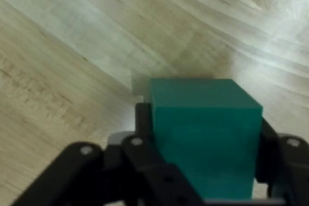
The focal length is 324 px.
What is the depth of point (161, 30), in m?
0.174
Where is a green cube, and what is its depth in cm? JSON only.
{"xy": [205, 150], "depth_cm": 13.4}
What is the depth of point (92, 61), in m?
0.180
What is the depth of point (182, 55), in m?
0.179
